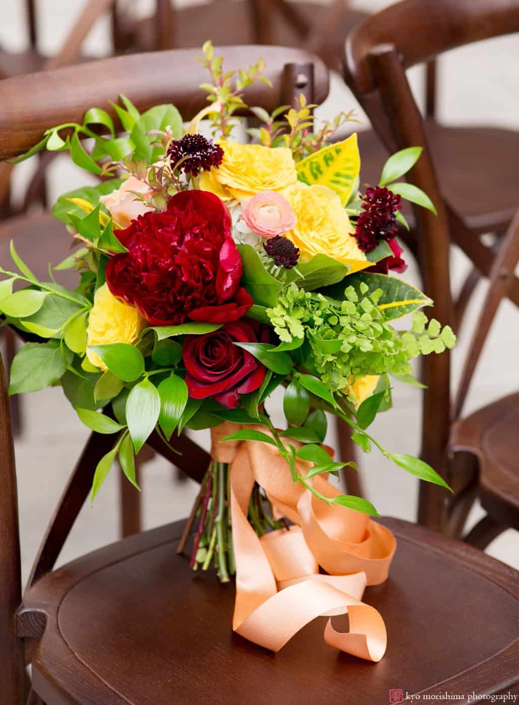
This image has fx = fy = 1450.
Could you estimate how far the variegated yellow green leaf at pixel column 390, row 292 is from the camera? 1.26 metres.
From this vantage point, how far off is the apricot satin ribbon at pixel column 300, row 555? 1.32 metres.
